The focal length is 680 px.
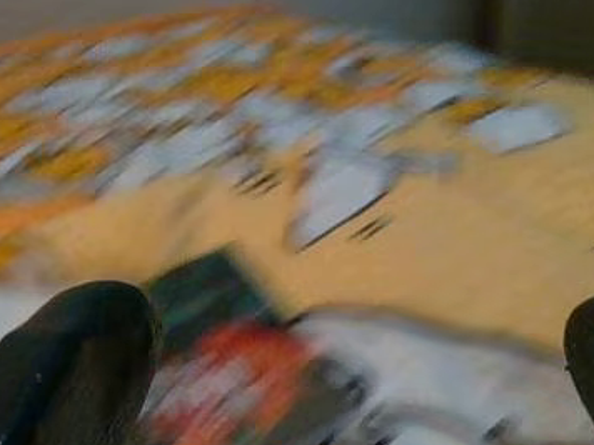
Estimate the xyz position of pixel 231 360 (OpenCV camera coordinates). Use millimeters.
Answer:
(-41, 87, 427)

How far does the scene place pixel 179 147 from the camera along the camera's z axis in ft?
2.553

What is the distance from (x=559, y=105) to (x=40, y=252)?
599 mm

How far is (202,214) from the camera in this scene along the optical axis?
56.9 centimetres

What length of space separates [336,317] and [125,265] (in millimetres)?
182

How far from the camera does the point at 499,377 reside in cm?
40.1

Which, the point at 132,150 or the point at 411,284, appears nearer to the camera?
the point at 411,284

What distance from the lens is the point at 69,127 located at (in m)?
0.869

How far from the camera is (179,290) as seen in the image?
19.53 inches

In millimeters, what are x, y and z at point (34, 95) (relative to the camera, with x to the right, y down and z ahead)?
(-376, -181, 995)

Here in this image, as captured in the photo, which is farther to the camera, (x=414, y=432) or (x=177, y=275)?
(x=177, y=275)

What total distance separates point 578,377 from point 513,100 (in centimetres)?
77.4

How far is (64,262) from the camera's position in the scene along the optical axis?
0.548 metres

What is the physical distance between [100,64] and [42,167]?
41.5 centimetres

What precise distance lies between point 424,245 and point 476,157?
0.247 meters

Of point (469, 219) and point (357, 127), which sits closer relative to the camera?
point (469, 219)

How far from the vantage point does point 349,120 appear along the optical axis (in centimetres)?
81.5

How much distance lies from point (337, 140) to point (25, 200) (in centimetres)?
32.9

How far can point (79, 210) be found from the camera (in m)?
0.588

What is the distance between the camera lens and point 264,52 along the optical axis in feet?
3.622

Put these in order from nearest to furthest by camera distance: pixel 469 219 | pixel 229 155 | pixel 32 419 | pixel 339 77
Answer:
pixel 32 419 < pixel 469 219 < pixel 229 155 < pixel 339 77

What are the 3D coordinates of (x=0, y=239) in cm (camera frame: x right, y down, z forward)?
(-25.6, 1.5, 59.8)

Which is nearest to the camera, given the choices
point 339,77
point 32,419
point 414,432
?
point 32,419
